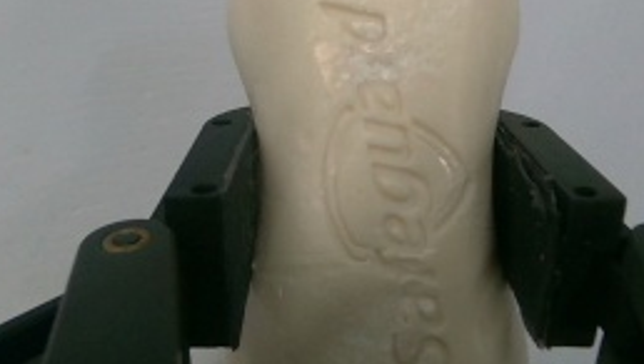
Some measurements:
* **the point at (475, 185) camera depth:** 0.077 m.
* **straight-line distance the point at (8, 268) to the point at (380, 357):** 0.108 m.
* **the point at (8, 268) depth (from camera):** 0.140 m.
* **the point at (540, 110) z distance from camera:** 0.151 m.
